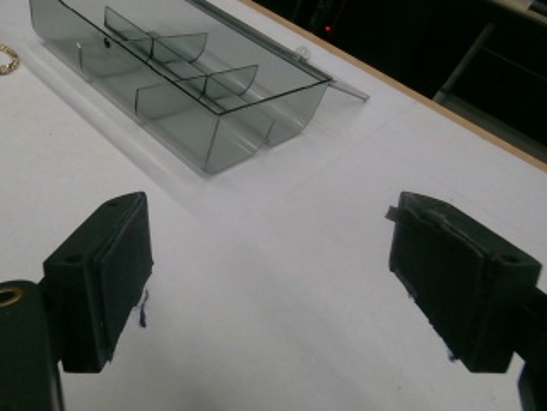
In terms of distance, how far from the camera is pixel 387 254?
0.727 ft

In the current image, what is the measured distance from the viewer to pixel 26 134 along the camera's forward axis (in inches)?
7.51

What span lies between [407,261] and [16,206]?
0.162m

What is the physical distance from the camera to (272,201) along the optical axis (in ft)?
0.726

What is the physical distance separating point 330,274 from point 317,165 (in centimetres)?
9.7

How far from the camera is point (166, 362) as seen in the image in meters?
0.133

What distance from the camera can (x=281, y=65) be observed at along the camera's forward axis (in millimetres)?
287

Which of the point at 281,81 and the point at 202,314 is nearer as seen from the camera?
the point at 202,314

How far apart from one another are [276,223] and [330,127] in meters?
0.140

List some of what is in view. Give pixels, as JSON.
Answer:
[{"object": "box", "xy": [223, 112]}]

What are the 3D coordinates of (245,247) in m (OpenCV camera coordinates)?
(-0.015, 0.021, 0.187)

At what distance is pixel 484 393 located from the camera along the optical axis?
0.174 meters

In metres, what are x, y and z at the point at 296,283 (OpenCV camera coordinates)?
(0.011, 0.038, 0.182)

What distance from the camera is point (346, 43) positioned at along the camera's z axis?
1900 mm

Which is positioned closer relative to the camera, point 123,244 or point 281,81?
point 123,244

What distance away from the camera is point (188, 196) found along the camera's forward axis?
0.657 ft

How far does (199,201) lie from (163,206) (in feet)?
0.067

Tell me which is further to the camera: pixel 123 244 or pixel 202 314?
pixel 202 314
